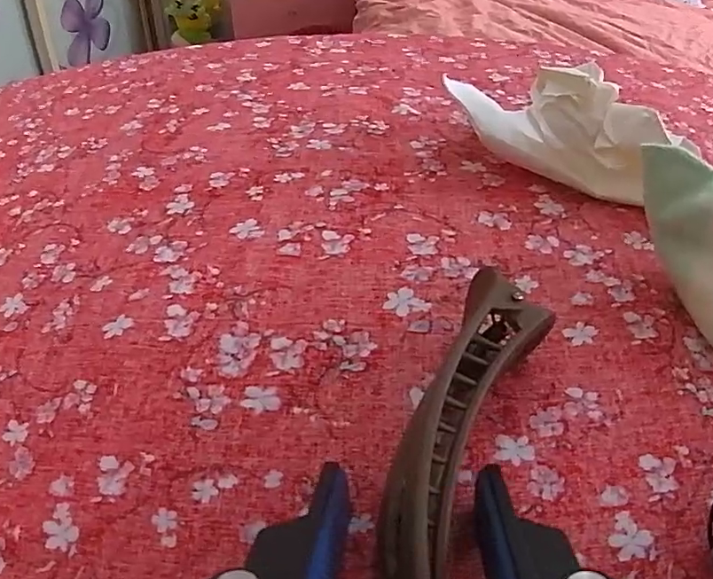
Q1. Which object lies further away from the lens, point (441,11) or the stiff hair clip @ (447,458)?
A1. point (441,11)

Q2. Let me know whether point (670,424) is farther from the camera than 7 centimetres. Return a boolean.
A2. true

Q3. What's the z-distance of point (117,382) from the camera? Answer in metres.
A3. 0.152 metres

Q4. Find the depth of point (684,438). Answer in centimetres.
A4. 13.1 centimetres

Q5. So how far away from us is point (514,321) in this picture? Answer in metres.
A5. 0.135 metres

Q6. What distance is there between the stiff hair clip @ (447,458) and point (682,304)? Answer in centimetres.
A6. 11.1 centimetres

